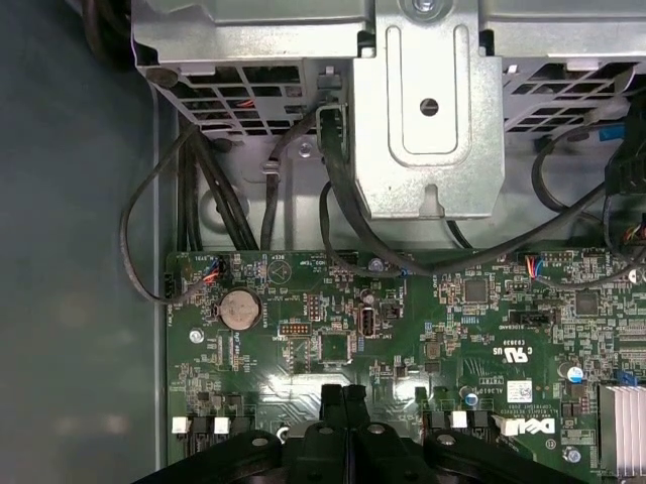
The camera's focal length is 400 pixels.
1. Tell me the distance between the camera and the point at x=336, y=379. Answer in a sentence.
From the viewpoint of this photo, the point at x=336, y=379 is 20.7 cm away.
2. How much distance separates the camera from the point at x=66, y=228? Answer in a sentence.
The camera sees the point at x=66, y=228 at a depth of 13.4 cm.
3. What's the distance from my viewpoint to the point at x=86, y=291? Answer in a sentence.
The camera is separated from the point at x=86, y=291 by 14.5 cm.
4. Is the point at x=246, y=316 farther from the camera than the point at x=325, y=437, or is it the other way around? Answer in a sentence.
Of the point at x=246, y=316 and the point at x=325, y=437, the one with the larger depth is the point at x=246, y=316.
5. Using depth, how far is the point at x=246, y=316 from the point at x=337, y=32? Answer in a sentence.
Between the point at x=246, y=316 and the point at x=337, y=32, the distance is 13.5 cm.
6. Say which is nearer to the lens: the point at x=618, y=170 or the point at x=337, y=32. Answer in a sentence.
The nearer to the camera, of the point at x=618, y=170 and the point at x=337, y=32, is the point at x=337, y=32.
